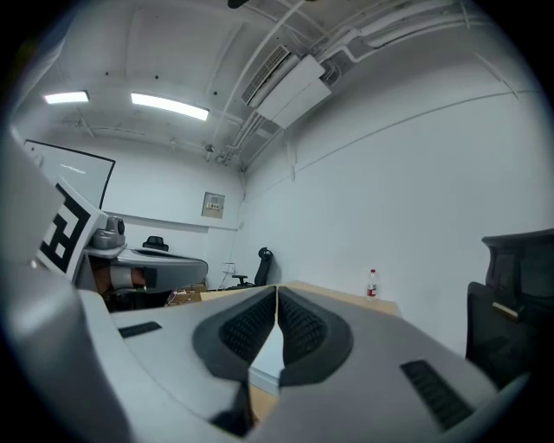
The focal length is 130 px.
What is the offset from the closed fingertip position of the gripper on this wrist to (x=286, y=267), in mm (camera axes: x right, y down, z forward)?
(107, 544, 1505)

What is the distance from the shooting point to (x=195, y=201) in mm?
2563

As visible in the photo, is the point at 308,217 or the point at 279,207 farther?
the point at 279,207

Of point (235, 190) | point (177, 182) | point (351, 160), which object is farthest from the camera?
point (235, 190)

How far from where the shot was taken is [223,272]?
9.108ft

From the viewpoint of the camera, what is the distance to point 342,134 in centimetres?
121.3

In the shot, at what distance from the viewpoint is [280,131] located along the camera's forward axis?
6.890 feet

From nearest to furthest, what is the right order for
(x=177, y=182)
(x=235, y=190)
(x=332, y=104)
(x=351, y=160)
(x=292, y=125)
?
(x=351, y=160), (x=332, y=104), (x=292, y=125), (x=177, y=182), (x=235, y=190)

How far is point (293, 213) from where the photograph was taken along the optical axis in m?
1.67

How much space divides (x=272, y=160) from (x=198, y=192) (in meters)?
1.77

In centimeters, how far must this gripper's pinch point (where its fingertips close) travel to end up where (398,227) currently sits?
106.3

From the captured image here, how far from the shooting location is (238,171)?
3.20 m

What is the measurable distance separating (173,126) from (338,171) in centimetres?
311.8

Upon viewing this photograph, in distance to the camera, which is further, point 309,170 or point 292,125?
point 292,125

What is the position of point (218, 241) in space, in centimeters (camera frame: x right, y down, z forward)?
(-138.3, 47.1, 280.2)

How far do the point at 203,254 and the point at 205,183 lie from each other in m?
1.61

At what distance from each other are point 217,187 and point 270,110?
2074 millimetres

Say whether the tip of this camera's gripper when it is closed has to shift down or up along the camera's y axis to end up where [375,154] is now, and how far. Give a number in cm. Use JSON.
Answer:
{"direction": "up", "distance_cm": 64.1}

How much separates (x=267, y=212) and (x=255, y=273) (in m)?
1.09

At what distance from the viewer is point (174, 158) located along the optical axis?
2.31 m

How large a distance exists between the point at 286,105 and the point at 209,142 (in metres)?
1.93

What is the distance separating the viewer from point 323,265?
1.21 meters

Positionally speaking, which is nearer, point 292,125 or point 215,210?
point 292,125

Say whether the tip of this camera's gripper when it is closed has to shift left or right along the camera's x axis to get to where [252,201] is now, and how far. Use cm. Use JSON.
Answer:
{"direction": "left", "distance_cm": 56.7}

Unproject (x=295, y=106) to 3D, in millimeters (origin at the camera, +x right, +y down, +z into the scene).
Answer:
(217, -1507, 1382)

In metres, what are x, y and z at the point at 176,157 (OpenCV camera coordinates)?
(-2.343, -1.445, 2.339)

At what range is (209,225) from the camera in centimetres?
270.0
